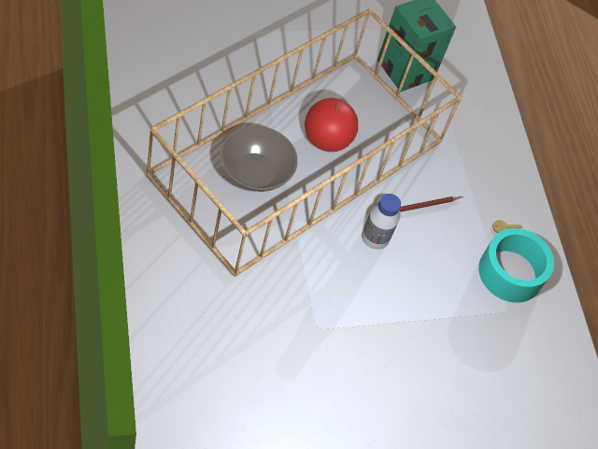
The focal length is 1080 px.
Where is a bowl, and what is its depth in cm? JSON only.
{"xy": [259, 158], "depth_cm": 162.8}
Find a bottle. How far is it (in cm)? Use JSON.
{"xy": [382, 222], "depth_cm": 152.4}
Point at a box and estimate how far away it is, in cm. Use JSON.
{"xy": [421, 36], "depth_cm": 164.4}
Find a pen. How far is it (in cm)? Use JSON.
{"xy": [429, 203], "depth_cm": 163.1}
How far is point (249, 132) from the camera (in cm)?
161.9
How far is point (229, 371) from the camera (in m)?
1.439
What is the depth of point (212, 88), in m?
1.690
